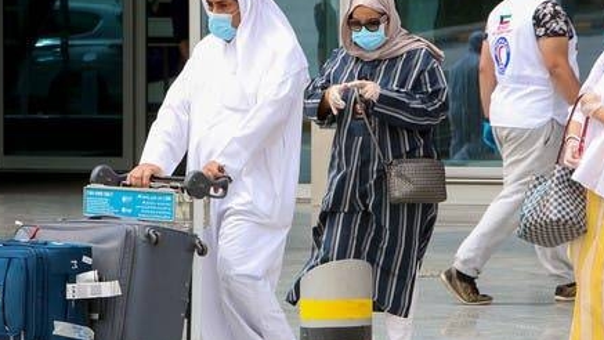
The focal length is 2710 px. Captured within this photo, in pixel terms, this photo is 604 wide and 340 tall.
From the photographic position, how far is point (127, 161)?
29.1m

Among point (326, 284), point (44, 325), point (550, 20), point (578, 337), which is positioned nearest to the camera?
point (326, 284)

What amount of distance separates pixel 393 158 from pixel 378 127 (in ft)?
0.44

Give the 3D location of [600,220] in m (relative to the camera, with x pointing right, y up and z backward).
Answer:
(1.16, -0.20, -10.53)

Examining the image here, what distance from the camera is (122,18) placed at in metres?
29.1

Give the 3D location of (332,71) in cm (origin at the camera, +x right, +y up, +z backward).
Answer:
(12, 40, -1087)

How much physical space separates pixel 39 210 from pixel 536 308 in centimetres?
856

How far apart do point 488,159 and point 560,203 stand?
38.6 ft

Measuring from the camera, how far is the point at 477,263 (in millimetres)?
13967

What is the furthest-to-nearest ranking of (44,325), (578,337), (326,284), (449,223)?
1. (449,223)
2. (578,337)
3. (44,325)
4. (326,284)

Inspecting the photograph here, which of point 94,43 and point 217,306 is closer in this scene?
point 217,306

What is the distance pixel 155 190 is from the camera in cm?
907

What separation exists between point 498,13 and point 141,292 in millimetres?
5636

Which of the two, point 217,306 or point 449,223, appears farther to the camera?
point 449,223

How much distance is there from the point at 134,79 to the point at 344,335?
22.0 m

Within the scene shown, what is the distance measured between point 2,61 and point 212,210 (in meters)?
20.0

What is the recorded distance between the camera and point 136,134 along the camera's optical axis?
1144 inches

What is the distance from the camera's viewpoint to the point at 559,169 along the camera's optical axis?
1074cm

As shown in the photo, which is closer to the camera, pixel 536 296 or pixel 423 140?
pixel 423 140

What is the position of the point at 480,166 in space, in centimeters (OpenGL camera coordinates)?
(147, 3, -2229)

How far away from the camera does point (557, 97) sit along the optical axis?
13.9m

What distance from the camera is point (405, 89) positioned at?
10.5 metres

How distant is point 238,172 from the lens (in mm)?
9692
